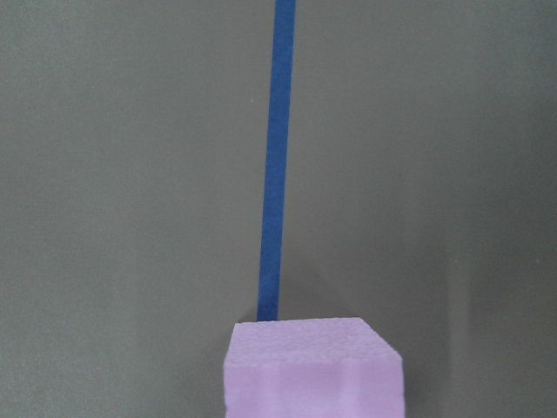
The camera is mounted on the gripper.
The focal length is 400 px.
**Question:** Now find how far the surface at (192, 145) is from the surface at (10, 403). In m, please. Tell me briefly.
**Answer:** The surface at (10, 403) and the surface at (192, 145) sit about 0.151 meters from each other.

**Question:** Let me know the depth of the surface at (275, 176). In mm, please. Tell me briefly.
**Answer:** The surface at (275, 176) is at a depth of 199 millimeters.

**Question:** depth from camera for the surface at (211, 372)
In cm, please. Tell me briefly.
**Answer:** Looking through the camera, the surface at (211, 372) is about 19.6 centimeters away.

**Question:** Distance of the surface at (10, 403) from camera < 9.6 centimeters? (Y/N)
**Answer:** N.

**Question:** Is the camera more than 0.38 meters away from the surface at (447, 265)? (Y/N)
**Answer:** N.

